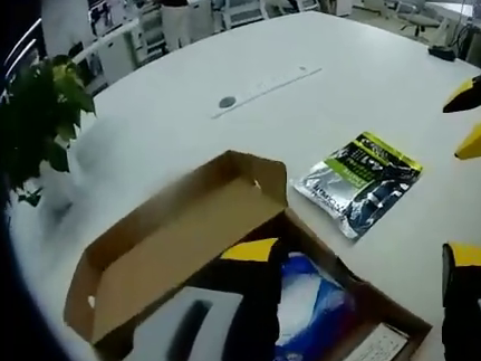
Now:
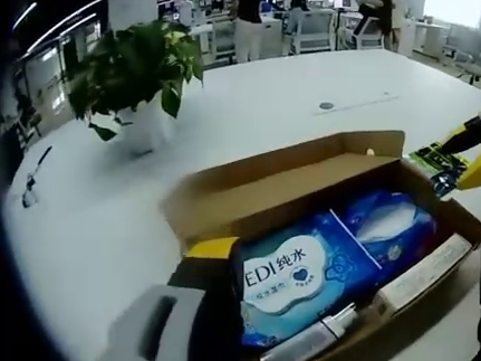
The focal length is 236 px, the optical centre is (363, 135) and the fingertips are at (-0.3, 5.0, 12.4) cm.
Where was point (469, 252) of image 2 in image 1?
[403, 349]
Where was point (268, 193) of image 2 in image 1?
[156, 266]
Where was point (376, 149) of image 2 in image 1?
[261, 183]
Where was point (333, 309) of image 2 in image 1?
out of view
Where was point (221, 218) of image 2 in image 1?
[120, 309]
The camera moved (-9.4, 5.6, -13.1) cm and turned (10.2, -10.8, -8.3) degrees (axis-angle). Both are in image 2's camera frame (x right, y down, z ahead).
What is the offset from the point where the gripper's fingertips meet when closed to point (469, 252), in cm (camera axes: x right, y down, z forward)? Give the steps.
Match in image 1: (403, 349)
Lens distortion: too large to triangulate
Estimated depth ≈ 22.3 cm
Right of the camera ≈ 11.9 cm
Down from the camera ≈ 13.1 cm
Offset = (right, down, depth) - fingertips = (11.9, 13.1, 22.3) - (-0.3, 5.0, 12.4) = (12.2, 8.1, 9.9) cm
Between the fingers? no
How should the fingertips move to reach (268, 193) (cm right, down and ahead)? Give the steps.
Match in image 1: (156, 266)
Lens distortion: too large to triangulate
Estimated depth ≈ 27.4 cm
Right of the camera ≈ -12.0 cm
Down from the camera ≈ 7.4 cm
Offset = (right, down, depth) - fingertips = (-12.0, 7.4, 27.4) - (-0.3, 5.0, 12.4) = (-11.7, 2.4, 15.0) cm
Between the fingers? no
